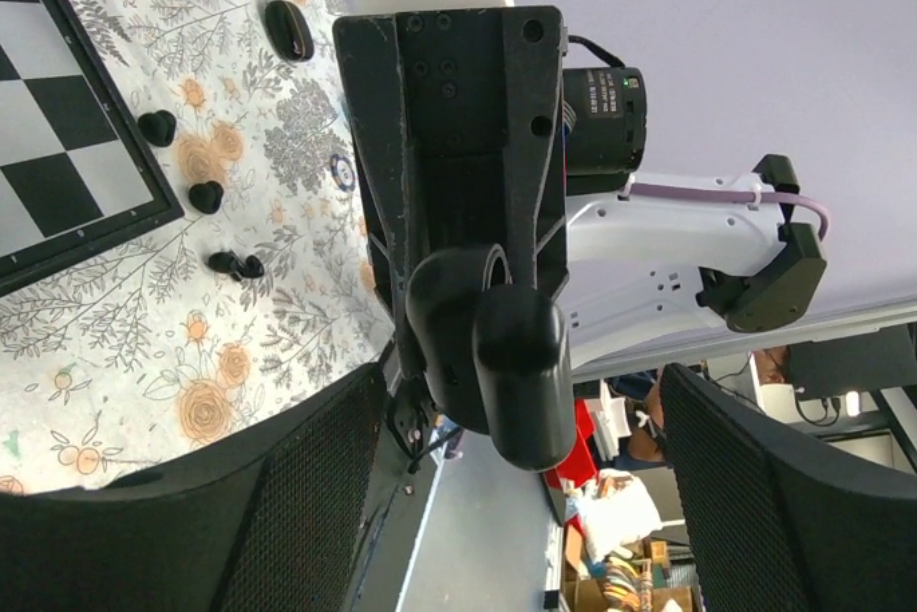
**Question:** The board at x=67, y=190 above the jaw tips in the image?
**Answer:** yes

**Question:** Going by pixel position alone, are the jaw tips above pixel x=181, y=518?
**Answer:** yes

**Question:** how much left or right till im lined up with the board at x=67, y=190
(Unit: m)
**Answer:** left: 0.231 m

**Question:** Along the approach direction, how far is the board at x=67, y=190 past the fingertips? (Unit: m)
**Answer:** around 0.142 m

